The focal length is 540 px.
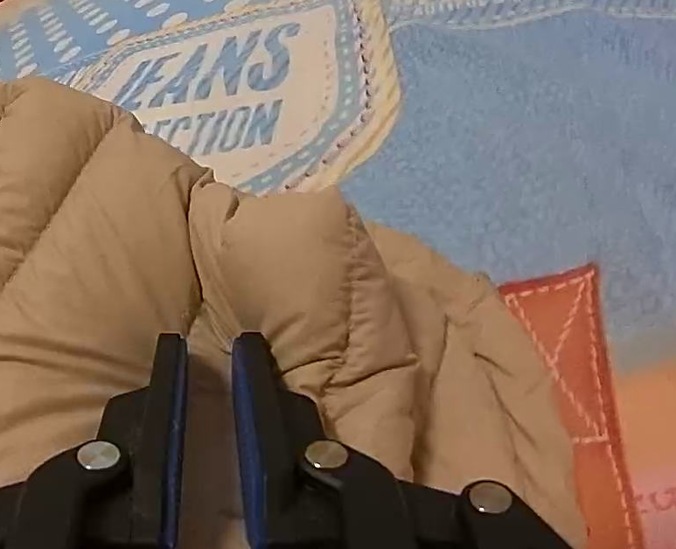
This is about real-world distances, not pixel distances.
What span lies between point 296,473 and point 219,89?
37.3 centimetres

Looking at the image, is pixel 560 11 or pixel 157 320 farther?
pixel 560 11

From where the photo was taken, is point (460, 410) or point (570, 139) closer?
point (460, 410)

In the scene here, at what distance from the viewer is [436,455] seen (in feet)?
0.38

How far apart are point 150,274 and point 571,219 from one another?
192 mm

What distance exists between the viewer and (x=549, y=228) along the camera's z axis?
0.771ft

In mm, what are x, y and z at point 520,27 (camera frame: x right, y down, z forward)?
(140, -167, 339)

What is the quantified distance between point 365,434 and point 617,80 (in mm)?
283

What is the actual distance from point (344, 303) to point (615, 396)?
128 mm

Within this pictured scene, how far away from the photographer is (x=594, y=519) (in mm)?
156

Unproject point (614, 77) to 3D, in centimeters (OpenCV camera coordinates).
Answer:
(17.8, -11.1, 28.4)

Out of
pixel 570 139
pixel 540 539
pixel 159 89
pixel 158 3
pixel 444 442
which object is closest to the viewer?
pixel 540 539

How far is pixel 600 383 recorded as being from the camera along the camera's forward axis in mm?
186

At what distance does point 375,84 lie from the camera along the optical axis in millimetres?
343

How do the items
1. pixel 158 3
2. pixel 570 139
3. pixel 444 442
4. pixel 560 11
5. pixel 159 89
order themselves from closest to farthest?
pixel 444 442
pixel 570 139
pixel 560 11
pixel 159 89
pixel 158 3

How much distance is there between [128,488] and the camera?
0.240 feet

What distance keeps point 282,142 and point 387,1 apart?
0.618 feet

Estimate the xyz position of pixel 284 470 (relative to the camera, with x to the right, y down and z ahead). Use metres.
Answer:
(-0.007, 0.031, 0.081)

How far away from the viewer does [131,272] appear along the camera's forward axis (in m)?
0.12

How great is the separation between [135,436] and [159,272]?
53mm

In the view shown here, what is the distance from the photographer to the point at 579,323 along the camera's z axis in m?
0.20

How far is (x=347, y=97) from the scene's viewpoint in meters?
0.34

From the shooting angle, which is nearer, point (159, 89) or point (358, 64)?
point (358, 64)
